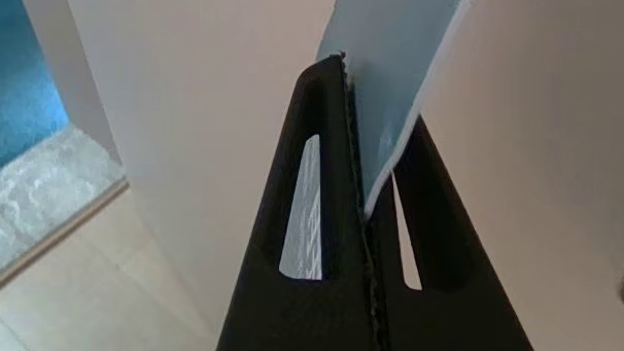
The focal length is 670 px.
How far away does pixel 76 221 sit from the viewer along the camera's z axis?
1278 millimetres

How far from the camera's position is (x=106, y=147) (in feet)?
4.531

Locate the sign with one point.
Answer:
[415, 0]

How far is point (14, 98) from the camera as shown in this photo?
153.3 cm

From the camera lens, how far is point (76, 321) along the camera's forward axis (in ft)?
3.789

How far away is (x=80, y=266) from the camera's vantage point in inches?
48.19

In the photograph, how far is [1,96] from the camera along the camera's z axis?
60.66 inches

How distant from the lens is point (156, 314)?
1.160m
